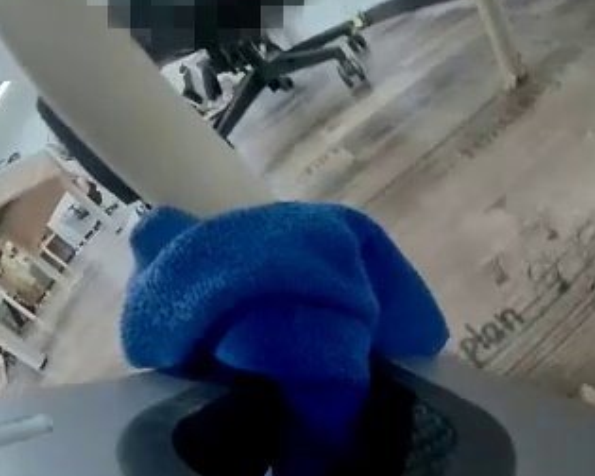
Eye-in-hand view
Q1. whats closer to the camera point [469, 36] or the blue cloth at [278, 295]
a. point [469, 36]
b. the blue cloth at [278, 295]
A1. b.

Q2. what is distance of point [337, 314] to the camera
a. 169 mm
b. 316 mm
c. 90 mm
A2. c.

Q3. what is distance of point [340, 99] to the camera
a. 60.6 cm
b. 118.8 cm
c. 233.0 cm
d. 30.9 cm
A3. a.

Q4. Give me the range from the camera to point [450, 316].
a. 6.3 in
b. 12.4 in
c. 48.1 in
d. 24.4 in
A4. a.

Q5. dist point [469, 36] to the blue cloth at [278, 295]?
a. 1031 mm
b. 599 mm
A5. b.

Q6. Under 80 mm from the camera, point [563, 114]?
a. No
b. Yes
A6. a.

